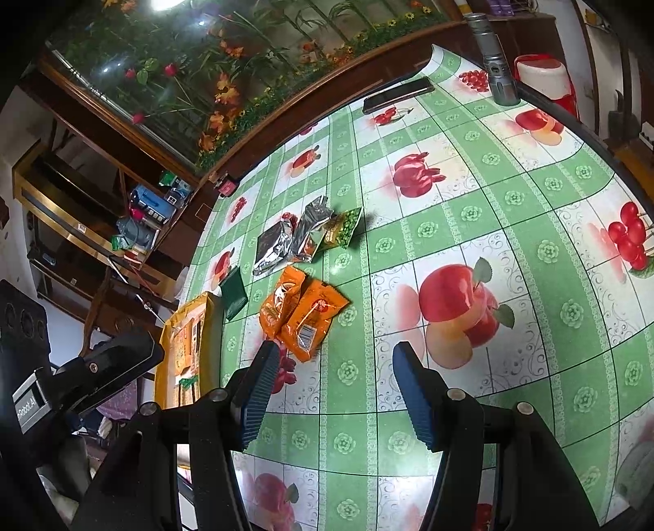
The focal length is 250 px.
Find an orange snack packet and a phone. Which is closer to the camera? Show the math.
Orange snack packet: pixel (305, 331), depth ≈ 25.2 cm
Phone: pixel (412, 89), depth ≈ 38.2 cm
Depths: 25.2 < 38.2
Answer: orange snack packet
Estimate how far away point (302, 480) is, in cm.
19.0
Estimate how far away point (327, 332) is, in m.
0.257
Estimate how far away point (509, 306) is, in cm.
16.3
